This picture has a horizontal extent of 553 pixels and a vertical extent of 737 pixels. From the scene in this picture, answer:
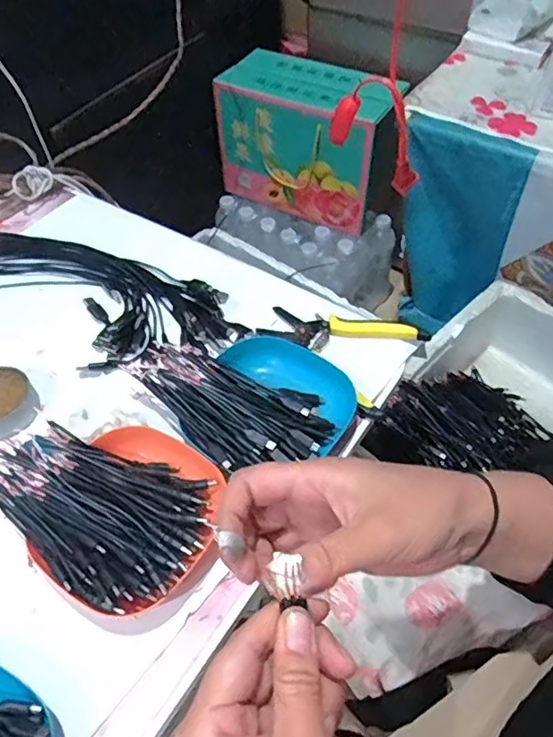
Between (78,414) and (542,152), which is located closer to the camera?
(78,414)

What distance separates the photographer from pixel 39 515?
41.0 cm

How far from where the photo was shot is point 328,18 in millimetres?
1003

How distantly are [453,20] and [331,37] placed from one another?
0.871 feet

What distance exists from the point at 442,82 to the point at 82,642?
33.43 inches

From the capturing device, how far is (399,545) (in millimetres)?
260

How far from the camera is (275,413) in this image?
479mm

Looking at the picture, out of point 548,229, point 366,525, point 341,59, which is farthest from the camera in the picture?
point 341,59

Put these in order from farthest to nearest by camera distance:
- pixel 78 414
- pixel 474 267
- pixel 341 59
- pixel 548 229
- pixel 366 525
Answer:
pixel 341 59, pixel 474 267, pixel 548 229, pixel 78 414, pixel 366 525

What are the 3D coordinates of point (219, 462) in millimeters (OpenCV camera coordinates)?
(-46, 76, 441)

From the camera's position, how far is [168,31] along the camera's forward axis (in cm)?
85.9

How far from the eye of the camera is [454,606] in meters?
0.44

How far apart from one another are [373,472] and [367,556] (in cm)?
4.6

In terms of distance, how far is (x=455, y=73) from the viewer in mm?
828

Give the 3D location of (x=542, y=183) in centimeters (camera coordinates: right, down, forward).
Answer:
(34.6, -24.1, 70.9)

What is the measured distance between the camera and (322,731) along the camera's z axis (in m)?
0.22

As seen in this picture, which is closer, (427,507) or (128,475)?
(427,507)

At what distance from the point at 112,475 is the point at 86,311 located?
8.74 inches

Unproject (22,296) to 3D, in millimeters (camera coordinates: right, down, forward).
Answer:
(-282, -80, 604)

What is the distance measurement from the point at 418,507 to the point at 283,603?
0.08 meters

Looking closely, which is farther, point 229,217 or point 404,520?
point 229,217

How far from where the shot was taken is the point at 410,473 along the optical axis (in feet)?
0.93

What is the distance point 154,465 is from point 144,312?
198mm
